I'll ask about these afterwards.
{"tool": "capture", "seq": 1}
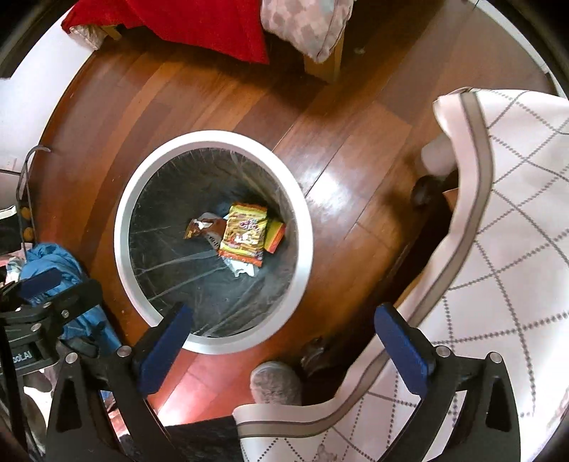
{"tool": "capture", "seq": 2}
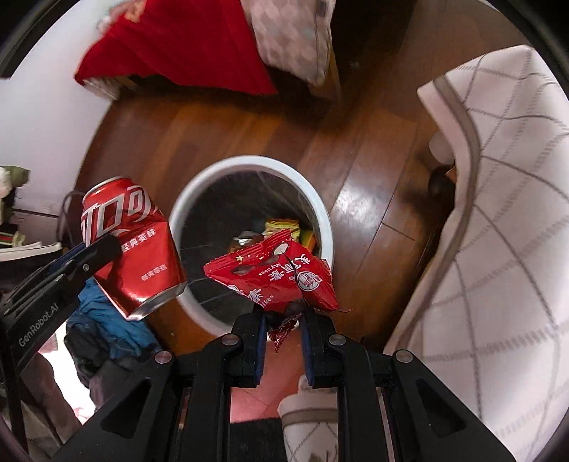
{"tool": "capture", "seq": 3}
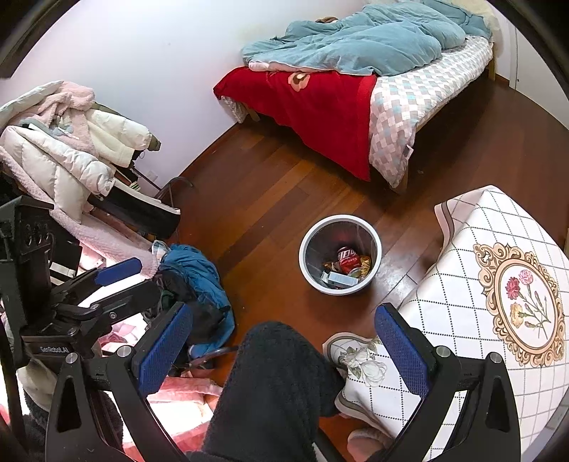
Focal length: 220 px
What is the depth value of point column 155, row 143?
107.8 cm
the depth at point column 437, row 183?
83.4 cm
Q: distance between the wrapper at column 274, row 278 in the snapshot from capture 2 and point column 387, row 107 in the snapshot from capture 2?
61.3 cm
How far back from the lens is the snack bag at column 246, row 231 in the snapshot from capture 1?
38.2 cm
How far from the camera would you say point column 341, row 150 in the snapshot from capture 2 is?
50.8 cm
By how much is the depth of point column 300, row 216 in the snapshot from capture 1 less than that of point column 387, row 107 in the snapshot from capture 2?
27.8 cm
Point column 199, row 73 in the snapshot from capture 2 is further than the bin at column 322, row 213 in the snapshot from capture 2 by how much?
25.1 cm
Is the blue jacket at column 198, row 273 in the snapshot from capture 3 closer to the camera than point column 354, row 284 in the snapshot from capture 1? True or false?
false
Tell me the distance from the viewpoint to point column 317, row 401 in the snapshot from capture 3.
34.8 cm
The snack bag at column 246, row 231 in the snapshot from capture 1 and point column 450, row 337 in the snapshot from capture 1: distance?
33.8 cm
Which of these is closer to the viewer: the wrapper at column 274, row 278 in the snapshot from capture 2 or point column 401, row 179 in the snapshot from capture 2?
the wrapper at column 274, row 278 in the snapshot from capture 2
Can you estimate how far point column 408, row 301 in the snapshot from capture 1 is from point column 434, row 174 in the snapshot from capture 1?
34.6 cm
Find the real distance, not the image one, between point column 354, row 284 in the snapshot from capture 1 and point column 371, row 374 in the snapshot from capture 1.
28.1 cm
